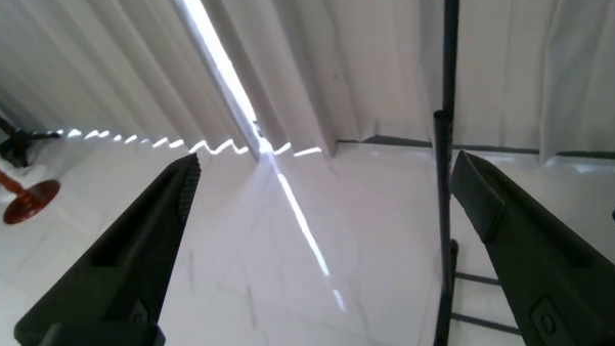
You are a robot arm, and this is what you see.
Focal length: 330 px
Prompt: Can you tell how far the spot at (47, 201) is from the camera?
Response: About 2.167 metres

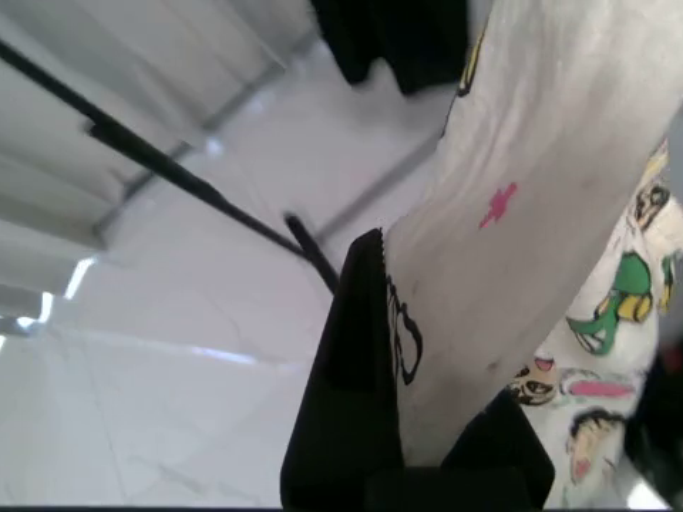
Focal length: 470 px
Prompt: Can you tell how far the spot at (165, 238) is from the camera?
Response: About 1.549 metres

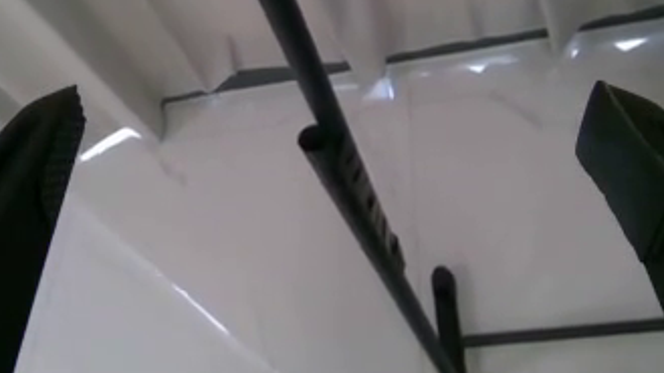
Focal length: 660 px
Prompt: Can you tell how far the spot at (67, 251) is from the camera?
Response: About 1.435 metres

